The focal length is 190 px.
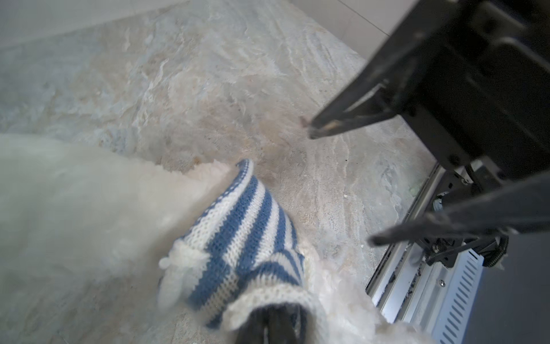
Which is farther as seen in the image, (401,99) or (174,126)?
(174,126)

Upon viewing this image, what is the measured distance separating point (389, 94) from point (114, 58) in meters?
0.499

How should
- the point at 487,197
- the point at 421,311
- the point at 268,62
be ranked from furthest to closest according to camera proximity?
the point at 268,62
the point at 421,311
the point at 487,197

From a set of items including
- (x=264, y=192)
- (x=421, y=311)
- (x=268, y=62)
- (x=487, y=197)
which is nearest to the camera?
(x=487, y=197)

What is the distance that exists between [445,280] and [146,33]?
0.741 metres

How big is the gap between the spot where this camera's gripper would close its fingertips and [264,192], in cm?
5.3

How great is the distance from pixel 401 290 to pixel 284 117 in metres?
0.350

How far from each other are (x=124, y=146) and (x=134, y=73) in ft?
0.540

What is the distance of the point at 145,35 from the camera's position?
42.8cm

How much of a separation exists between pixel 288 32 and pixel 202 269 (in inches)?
24.77

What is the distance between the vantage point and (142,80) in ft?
1.231

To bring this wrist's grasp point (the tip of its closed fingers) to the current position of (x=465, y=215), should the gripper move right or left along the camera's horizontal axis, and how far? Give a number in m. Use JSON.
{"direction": "right", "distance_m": 0.082}

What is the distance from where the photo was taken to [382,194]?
36.7cm

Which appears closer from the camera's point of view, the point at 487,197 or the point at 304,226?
the point at 487,197

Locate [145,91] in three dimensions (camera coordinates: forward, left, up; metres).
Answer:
(0.365, 0.228, 0.163)

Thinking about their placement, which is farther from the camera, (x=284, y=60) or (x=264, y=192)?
(x=284, y=60)

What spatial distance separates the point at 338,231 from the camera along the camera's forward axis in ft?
1.048

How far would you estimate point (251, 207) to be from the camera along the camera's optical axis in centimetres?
10.3

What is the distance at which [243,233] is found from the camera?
9.1cm

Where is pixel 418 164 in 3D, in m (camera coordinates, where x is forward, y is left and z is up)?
(0.417, -0.334, 0.038)

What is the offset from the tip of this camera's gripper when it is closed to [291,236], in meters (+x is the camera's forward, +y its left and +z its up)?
(0.025, -0.017, 0.020)

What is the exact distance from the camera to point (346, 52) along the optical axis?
546 mm

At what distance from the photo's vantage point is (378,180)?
379 millimetres

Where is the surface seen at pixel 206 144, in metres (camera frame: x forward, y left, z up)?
(0.342, 0.106, 0.065)

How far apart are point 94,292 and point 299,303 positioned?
0.280 metres

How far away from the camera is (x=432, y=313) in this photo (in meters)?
0.289

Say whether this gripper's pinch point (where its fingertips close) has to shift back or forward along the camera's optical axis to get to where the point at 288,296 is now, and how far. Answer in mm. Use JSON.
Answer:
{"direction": "back", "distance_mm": 21}
